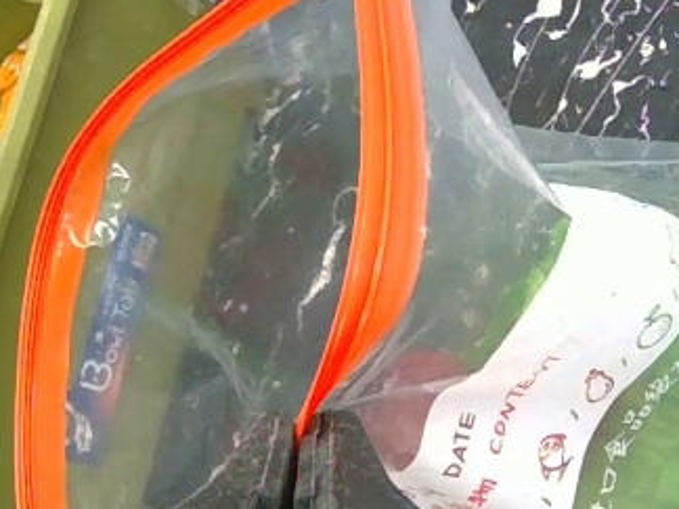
how about the point at (7,482), is it farther than 40 inches from the camera
(Y/N) N.
What's the camera's distance to the point at (596,116)? Report lengths in inches. Approximately 16.6 inches.
When you look at this picture and think about how far things are from the camera, which would you say is nearer, the point at (19,51) or the point at (86,147)? The point at (86,147).
What depth would a depth sensor at the camera report for the point at (195,277)? Report lengths in inches. Approximately 8.2 inches.
What's the camera depth reading for the point at (233,375)? Report lengths in inches. Approximately 8.1 inches.
